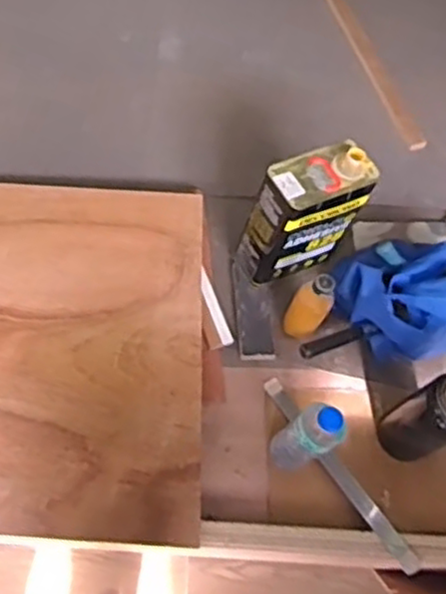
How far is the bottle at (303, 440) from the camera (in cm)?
99.0
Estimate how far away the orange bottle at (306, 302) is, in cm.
109.5
